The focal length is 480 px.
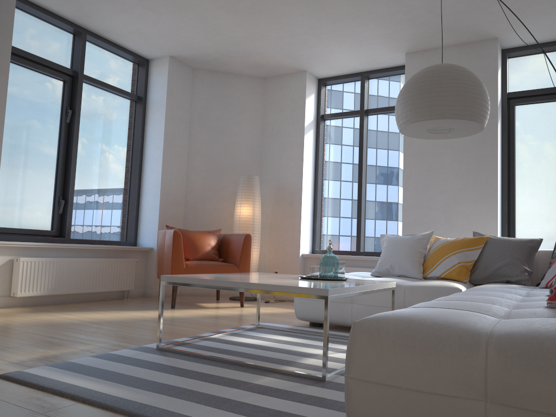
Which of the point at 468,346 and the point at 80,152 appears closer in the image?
the point at 468,346

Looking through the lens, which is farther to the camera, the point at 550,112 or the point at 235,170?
the point at 235,170

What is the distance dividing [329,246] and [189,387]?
1.46 metres

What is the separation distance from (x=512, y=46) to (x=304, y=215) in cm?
308

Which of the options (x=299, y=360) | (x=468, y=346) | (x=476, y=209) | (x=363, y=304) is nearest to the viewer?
(x=468, y=346)

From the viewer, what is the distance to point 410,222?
545 cm

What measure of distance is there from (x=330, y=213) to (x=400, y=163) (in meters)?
1.12

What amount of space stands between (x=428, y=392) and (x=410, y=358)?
102 millimetres

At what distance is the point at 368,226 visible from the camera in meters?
6.18

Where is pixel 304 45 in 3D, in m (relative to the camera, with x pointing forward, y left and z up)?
(5.58, -0.31, 1.88)

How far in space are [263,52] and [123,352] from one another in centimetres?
416

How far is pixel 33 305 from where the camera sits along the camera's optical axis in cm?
459

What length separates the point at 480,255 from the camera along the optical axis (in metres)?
4.01

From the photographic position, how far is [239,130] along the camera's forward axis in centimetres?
651

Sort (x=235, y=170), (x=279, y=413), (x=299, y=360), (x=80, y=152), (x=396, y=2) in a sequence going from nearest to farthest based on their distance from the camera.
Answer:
1. (x=279, y=413)
2. (x=299, y=360)
3. (x=396, y=2)
4. (x=80, y=152)
5. (x=235, y=170)

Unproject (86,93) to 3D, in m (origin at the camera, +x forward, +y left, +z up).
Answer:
(5.52, 2.20, 1.32)

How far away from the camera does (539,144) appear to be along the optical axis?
528 centimetres

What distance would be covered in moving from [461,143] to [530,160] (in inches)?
31.8

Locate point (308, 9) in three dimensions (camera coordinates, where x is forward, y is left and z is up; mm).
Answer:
(4743, -297, 1960)

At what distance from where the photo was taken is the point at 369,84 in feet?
20.9

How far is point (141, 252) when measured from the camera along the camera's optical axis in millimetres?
5812

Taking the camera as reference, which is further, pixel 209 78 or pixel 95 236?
pixel 209 78

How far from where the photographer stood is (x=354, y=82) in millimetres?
6480
